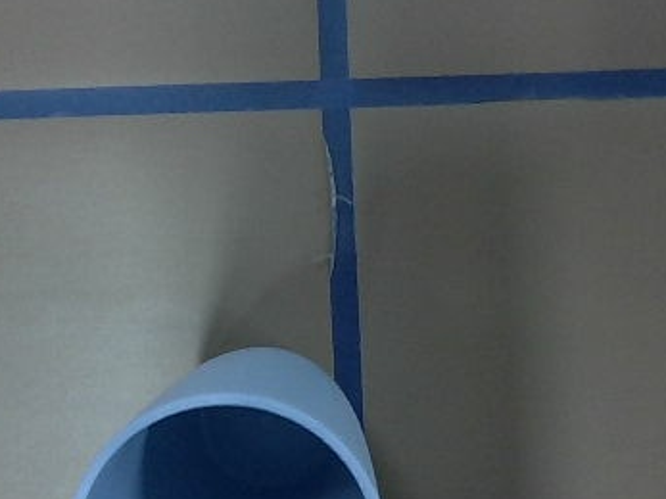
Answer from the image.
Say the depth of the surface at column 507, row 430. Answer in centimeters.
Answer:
32.2 centimeters.
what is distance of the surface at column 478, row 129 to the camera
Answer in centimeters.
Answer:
Roughly 31.1 centimeters from the viewpoint.
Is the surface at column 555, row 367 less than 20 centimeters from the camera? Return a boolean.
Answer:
False
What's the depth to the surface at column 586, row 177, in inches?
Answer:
Roughly 12.3 inches.
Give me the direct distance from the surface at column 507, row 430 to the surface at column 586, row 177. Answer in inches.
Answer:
I'd say 3.8 inches.
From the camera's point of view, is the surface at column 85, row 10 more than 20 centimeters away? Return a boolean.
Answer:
True
